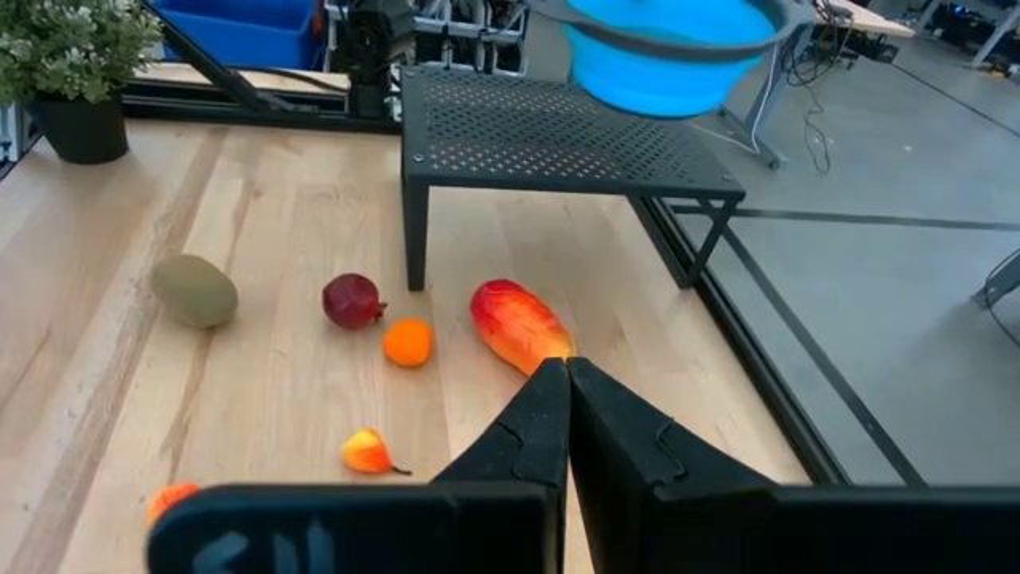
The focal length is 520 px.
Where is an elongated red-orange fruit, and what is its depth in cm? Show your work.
Position in the image: (521, 332)
Opposite edges: (495, 352), (544, 303)
Size in the image = √((544 - 495)² + (352 - 303)²) = 69 px
Physical size ≈ 6.0 cm
Distance from the camera = focal length × physical size / size in the image = 520 × 6.0 / 69 = 45.2 cm
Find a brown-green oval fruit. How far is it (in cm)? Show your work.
Position in the image: (193, 287)
Opposite edges: (157, 267), (231, 316)
Size in the image = √((231 - 157)² + (316 - 267)²) = 89 px
Physical size ≈ 6.8 cm
Distance from the camera = focal length × physical size / size in the image = 520 × 6.8 / 89 = 39.7 cm
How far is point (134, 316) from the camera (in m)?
0.43
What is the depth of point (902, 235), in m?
2.60
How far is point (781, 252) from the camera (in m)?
2.29
